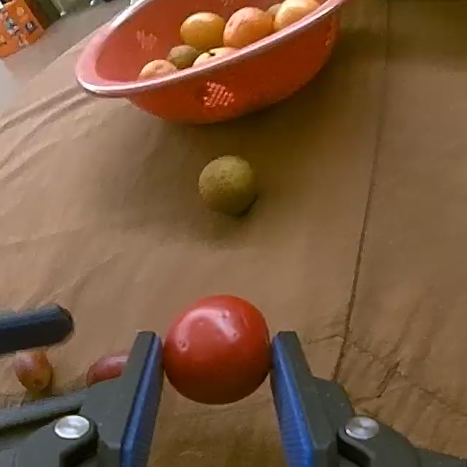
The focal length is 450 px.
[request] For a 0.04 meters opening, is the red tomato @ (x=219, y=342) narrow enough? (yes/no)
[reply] yes
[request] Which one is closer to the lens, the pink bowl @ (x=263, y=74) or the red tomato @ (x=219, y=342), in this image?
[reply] the red tomato
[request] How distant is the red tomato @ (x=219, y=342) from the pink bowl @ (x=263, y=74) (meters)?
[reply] 0.153 meters
